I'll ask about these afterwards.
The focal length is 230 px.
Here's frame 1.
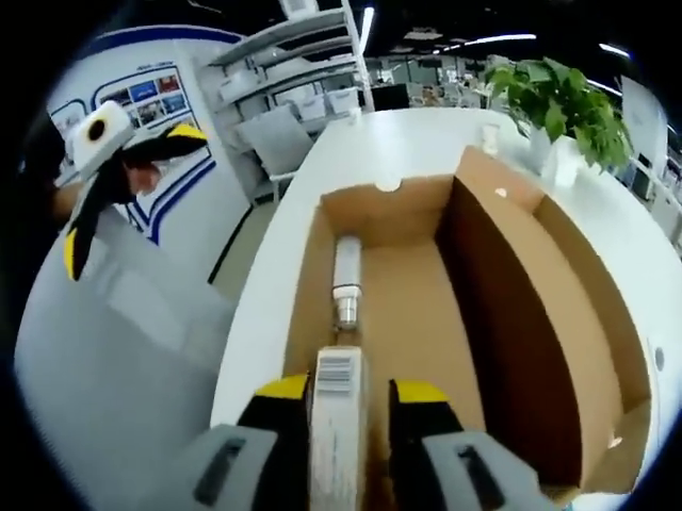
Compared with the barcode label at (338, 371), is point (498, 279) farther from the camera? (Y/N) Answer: Y.
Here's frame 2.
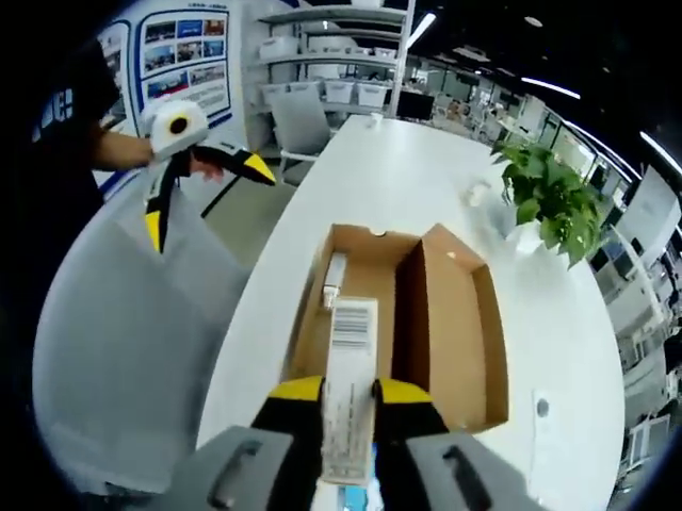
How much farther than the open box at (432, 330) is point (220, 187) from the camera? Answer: About 1.472 metres.
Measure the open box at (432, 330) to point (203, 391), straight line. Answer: About 0.365 metres.
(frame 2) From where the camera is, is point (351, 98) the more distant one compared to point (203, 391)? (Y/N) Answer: Y.
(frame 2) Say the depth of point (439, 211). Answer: About 0.579 metres.
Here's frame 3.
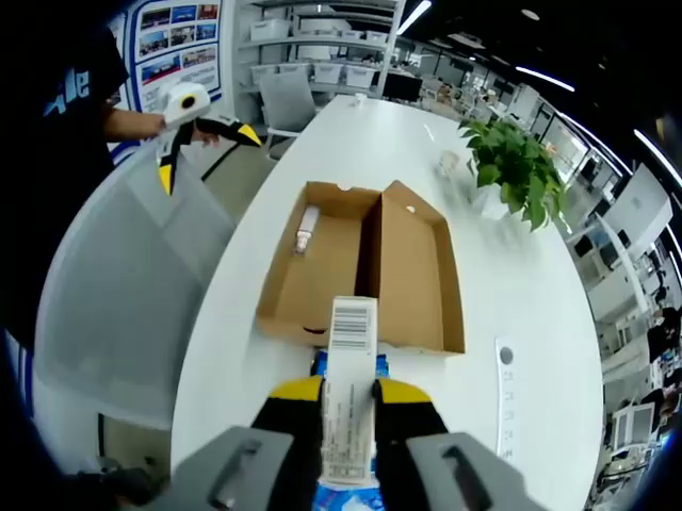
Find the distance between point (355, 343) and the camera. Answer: About 0.123 metres.
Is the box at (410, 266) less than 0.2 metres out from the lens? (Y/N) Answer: N.
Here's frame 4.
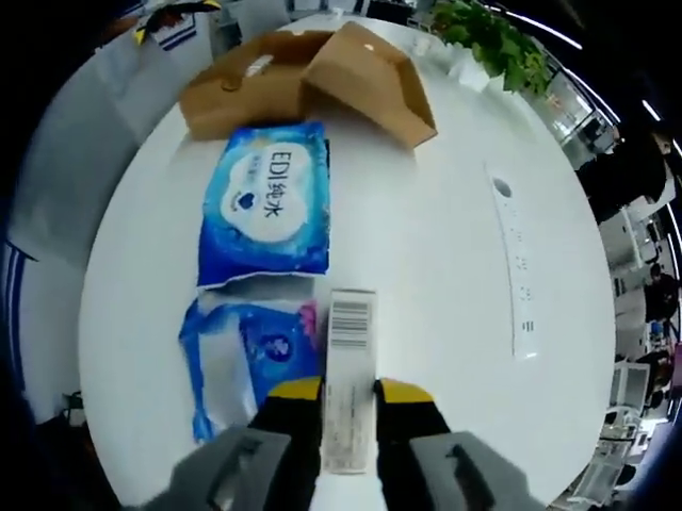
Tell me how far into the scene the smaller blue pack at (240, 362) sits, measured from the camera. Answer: About 0.103 metres.
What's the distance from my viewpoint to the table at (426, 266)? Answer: About 0.213 metres.
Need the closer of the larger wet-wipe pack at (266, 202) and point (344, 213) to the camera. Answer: The larger wet-wipe pack at (266, 202).
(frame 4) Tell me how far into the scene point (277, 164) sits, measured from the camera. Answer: About 0.176 metres.
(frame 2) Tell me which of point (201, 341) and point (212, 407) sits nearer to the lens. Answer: Point (212, 407).
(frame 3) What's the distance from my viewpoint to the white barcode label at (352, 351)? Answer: About 0.121 metres.
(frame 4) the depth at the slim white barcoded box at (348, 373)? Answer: About 0.111 metres.
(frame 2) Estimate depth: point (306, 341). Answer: About 0.287 metres.
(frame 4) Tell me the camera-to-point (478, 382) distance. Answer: About 0.189 metres.
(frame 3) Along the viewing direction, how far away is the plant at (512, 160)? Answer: About 0.401 metres.
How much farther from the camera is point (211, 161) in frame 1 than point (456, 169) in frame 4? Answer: 1.314 metres.
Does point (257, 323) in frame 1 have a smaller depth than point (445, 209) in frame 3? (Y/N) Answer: Y.
